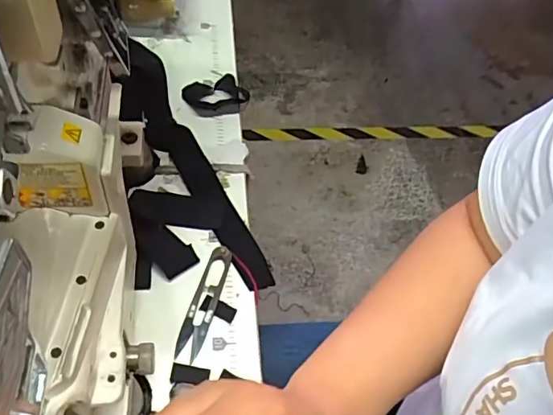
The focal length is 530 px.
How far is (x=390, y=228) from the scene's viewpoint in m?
1.567

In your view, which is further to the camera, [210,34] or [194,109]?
[210,34]

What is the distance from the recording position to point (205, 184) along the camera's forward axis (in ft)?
1.700

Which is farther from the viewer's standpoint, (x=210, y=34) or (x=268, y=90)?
(x=268, y=90)

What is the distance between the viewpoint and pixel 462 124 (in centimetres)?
189.5

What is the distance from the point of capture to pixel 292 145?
190.8 cm

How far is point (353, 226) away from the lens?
62.07 inches

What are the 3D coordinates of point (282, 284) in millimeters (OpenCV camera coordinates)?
(15, 204, 1425)

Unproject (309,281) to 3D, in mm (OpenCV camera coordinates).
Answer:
(86, 198, 1428)

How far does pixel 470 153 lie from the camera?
171.8 cm

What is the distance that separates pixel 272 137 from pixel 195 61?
4.334 ft

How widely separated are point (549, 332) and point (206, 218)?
297mm

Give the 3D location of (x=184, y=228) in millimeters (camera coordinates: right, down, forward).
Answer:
(-85, 19, 489)

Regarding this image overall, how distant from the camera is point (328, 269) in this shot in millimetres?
1458

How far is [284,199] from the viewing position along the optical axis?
166.2 cm

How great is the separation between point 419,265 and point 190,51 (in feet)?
1.331

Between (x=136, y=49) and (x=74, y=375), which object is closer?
(x=74, y=375)

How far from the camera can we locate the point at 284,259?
1.469 metres

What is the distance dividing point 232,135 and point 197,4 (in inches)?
10.55

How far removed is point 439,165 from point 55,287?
5.150 feet

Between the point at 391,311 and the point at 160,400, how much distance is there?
185 millimetres

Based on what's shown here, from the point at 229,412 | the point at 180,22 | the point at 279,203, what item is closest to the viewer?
the point at 229,412

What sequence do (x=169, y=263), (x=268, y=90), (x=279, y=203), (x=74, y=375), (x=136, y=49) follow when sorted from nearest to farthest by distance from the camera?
(x=74, y=375) → (x=169, y=263) → (x=136, y=49) → (x=279, y=203) → (x=268, y=90)
